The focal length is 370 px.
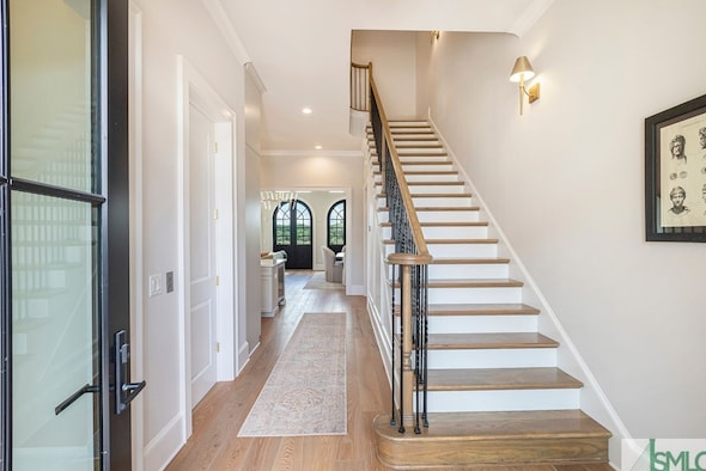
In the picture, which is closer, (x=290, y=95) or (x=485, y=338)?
(x=485, y=338)

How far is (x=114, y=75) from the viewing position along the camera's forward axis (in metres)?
0.91

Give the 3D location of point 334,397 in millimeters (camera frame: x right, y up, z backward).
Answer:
(-144, -1272, -2895)

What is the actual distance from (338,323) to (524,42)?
4016mm

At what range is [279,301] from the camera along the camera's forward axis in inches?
256

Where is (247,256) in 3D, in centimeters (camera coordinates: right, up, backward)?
(-106, -21, -374)

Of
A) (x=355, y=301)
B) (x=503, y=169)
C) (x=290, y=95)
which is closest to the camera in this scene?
(x=503, y=169)

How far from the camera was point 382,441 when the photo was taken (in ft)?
6.90

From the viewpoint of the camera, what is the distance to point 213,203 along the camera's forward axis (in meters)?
3.11

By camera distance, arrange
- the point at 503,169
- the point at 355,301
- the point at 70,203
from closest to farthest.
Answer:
the point at 70,203 → the point at 503,169 → the point at 355,301

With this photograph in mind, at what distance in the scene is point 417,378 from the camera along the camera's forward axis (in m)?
2.24

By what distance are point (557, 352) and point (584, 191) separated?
1.14m

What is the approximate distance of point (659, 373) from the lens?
70.0 inches

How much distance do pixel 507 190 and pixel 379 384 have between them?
209cm

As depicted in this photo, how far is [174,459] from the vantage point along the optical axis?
213cm

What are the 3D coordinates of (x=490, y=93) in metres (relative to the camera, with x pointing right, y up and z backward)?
(1.41, 1.46, -3.76)

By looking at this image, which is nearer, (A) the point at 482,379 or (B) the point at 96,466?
(B) the point at 96,466

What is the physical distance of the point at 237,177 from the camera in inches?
131

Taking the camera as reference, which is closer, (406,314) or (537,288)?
(406,314)

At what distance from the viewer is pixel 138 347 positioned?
1.78 metres

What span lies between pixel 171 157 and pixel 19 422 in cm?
166

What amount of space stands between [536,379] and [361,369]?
62.7 inches

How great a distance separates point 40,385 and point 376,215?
12.2 feet
